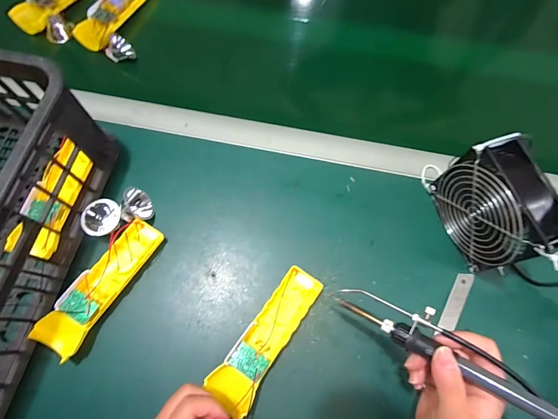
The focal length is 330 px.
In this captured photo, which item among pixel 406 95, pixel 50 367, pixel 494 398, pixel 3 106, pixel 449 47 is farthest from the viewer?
pixel 406 95

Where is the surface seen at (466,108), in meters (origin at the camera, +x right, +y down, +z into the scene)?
(0.576, -0.311, 1.015)

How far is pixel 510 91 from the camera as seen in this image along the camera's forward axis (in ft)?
3.159

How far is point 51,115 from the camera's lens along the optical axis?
327 mm

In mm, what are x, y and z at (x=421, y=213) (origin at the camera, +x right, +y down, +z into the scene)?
(184, 6, 426)

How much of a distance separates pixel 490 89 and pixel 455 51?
156 millimetres

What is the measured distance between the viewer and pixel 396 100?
1.160 metres

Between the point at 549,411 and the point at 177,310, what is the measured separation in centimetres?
34.4

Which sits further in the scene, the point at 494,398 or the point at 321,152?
the point at 321,152

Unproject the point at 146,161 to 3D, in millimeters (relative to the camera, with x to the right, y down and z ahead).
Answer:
(-179, -65, 445)

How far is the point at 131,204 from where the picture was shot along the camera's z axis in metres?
0.401

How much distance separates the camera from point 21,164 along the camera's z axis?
0.976ft

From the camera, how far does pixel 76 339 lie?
343 mm

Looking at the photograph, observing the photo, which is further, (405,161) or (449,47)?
(449,47)

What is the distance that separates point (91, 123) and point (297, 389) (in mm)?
388

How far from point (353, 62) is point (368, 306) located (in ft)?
3.372

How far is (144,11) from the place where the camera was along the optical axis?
0.563 metres

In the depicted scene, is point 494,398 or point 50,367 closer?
point 494,398

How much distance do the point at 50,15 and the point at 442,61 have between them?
103.6 centimetres

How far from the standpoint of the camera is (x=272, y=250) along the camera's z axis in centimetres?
40.7

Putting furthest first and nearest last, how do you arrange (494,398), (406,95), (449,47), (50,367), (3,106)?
(406,95) > (449,47) > (3,106) > (50,367) > (494,398)

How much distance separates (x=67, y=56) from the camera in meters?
0.567

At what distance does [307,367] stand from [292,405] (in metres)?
0.041
